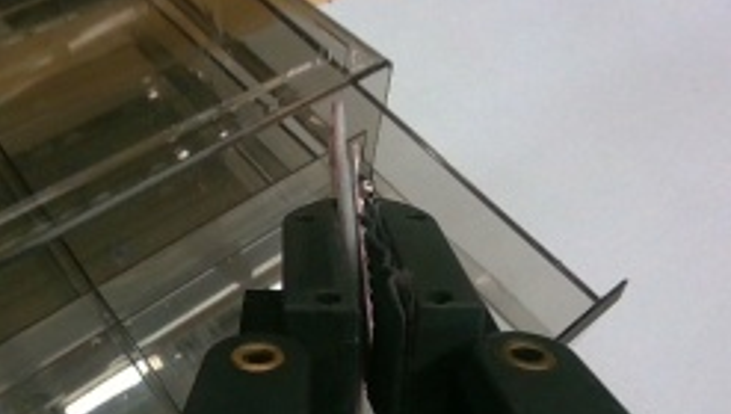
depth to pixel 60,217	12.0 centimetres
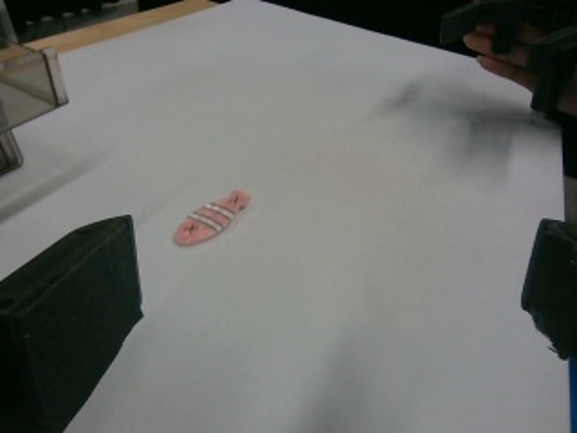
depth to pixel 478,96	45.5 centimetres
